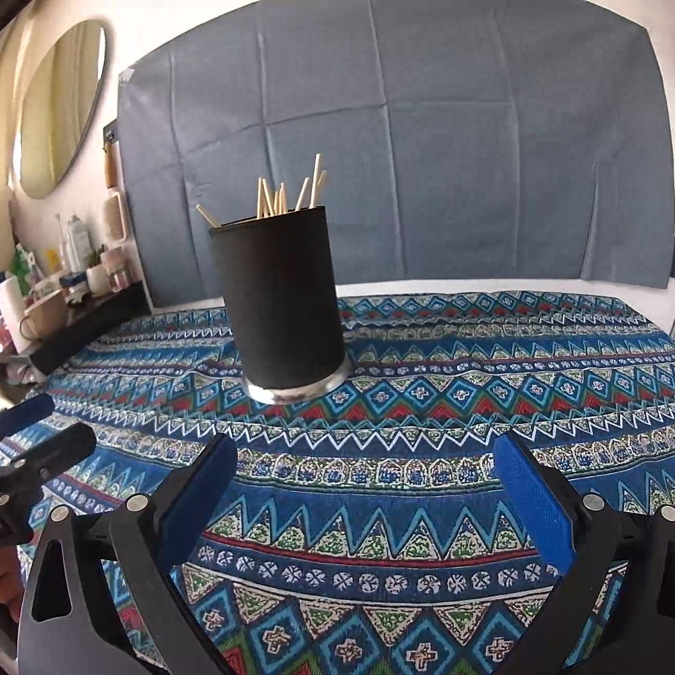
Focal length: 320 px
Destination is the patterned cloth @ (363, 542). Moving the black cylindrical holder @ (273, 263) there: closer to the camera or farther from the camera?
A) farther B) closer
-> B) closer
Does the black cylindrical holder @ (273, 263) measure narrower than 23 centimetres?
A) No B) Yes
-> B) Yes
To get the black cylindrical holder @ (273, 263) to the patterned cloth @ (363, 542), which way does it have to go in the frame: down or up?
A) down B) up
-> A) down
